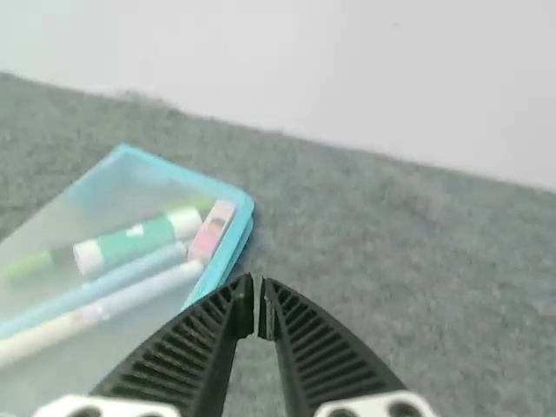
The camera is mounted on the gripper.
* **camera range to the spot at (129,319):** 9.4in
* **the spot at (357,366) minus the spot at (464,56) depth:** -10.9in
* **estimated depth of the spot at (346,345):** 3.7in
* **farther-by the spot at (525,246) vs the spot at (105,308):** 4.4in
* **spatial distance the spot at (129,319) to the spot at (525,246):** 13.1in
